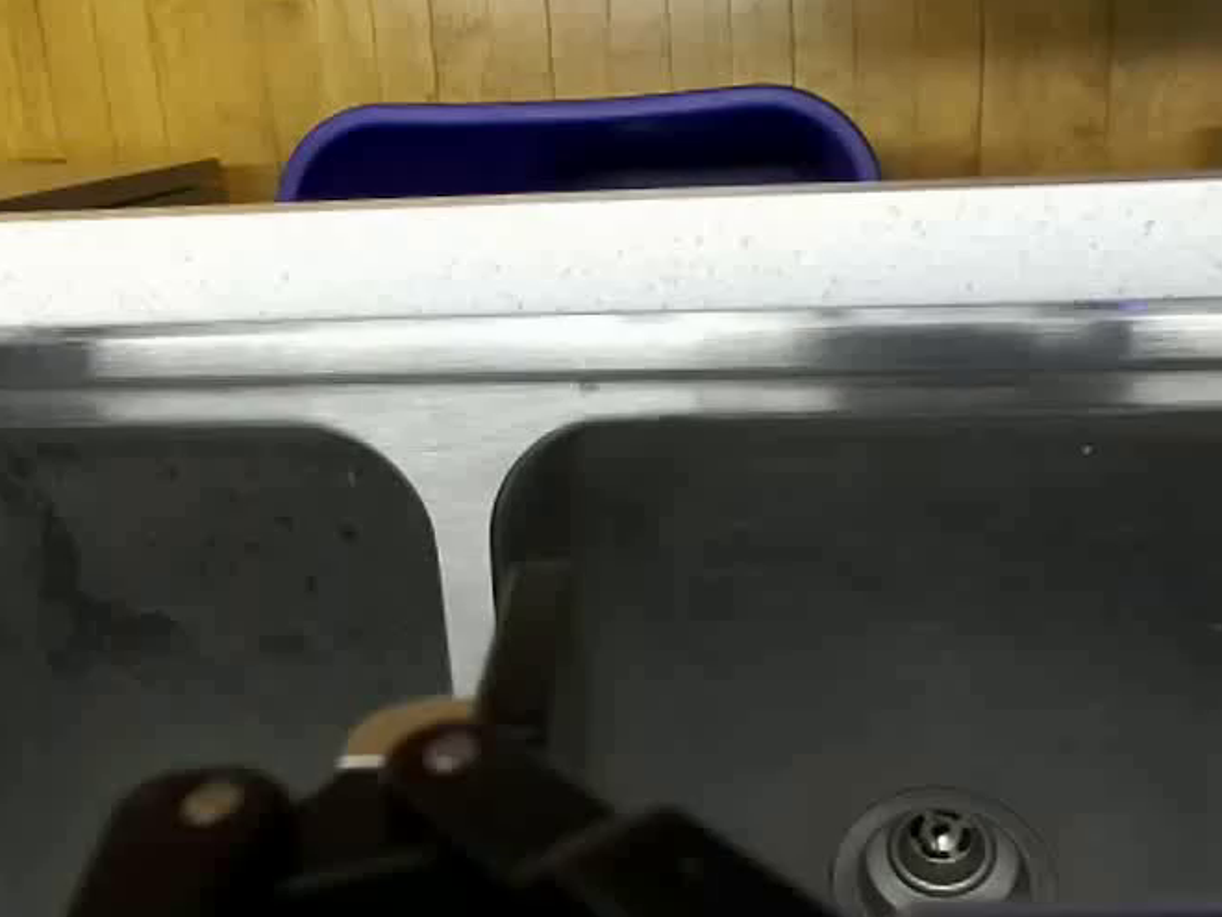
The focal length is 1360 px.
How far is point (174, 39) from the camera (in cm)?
139.8
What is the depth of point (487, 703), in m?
0.128
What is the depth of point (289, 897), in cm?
10.9
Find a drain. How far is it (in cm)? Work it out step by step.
Position in the image: (934, 849)
Opposite edges: (834, 863), (1034, 836)
Apparent size = sqrt((1034 - 834)^2 + (863 - 836)^2) = 202 px
Real size ≈ 9.9 cm
Distance from the camera = focal length * real size / apparent size = 1360 * 9.9 / 202 = 66.7 cm
